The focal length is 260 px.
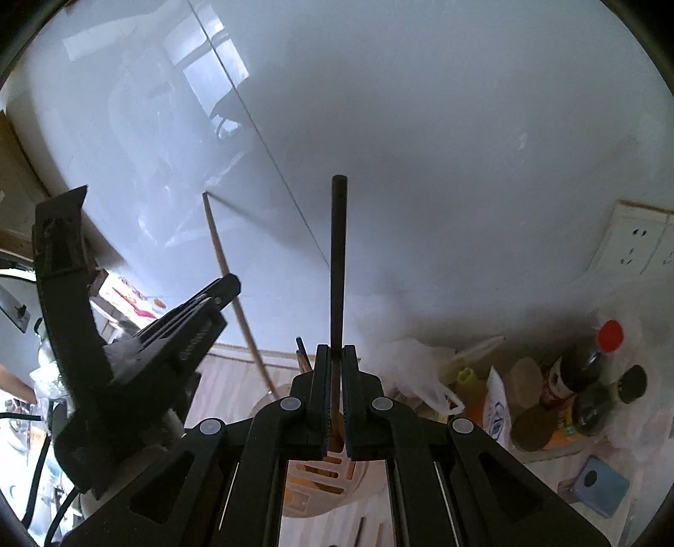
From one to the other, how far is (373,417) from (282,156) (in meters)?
0.163

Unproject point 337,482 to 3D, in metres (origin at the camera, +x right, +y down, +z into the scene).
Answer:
(-0.004, 0.176, 0.178)

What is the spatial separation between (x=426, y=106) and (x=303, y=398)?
0.506ft

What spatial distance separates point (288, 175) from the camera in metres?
0.168

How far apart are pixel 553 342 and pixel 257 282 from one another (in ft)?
1.253

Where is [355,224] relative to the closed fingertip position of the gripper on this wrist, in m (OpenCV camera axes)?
(0.009, -0.082, 0.058)

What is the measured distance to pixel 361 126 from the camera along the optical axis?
0.131 meters

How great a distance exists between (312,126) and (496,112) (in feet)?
0.363

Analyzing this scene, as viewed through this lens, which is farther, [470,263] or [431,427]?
[470,263]

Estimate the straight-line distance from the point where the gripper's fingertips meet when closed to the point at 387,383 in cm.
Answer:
16.4

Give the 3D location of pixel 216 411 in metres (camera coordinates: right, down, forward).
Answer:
(-0.262, 0.264, 0.441)

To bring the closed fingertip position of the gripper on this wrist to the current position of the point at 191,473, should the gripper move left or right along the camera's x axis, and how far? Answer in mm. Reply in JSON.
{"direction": "left", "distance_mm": 38}

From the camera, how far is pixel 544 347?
10.16 inches

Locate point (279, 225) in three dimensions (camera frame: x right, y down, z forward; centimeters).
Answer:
(-5.2, -5.0, 20.6)

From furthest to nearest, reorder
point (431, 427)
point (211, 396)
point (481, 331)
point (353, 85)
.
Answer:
point (211, 396)
point (481, 331)
point (353, 85)
point (431, 427)

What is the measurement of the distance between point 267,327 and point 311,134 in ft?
0.909

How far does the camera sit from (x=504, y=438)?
176mm

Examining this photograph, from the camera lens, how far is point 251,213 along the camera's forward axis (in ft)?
0.663

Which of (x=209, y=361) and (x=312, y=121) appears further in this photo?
(x=209, y=361)

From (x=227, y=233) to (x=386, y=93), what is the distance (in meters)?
0.186

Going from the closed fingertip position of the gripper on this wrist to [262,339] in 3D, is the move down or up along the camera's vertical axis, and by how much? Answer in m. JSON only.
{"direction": "down", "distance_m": 0.050}

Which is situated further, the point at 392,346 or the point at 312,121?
the point at 392,346

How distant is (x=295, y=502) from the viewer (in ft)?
0.568

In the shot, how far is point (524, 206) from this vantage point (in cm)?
13.5

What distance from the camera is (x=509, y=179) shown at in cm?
12.6

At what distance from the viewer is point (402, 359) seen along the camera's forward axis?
0.269 m

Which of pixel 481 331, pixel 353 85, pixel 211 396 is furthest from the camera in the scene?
pixel 211 396
